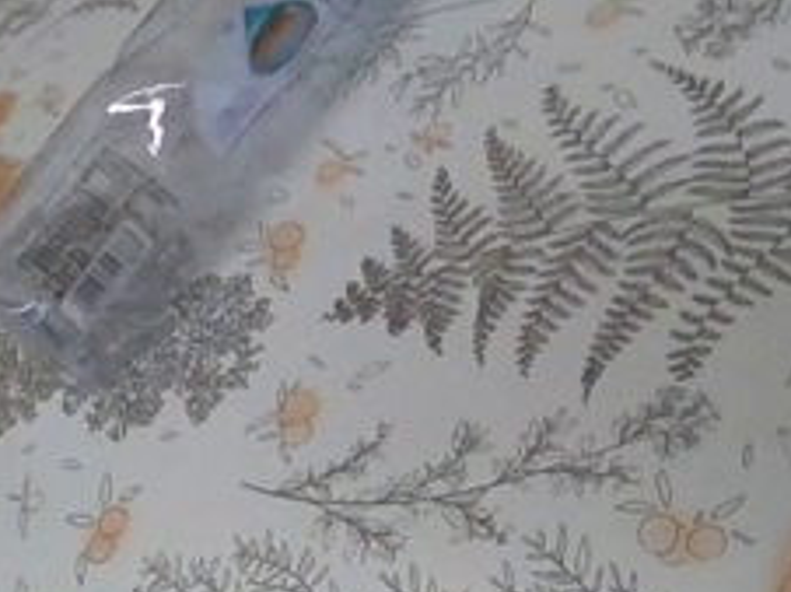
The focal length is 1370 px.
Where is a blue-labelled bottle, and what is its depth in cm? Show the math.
Pixel: (257, 36)
Opposite edges: (130, 38), (288, 159)
Apparent size = √((288 - 130)² + (159 - 38)²) = 199 px
True size ≈ 6.2 cm
Depth = focal length · true size / apparent size = 1370 · 6.2 / 199 = 42.7 cm
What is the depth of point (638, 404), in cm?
31.6
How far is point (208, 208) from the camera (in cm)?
40.0
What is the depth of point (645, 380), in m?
0.318
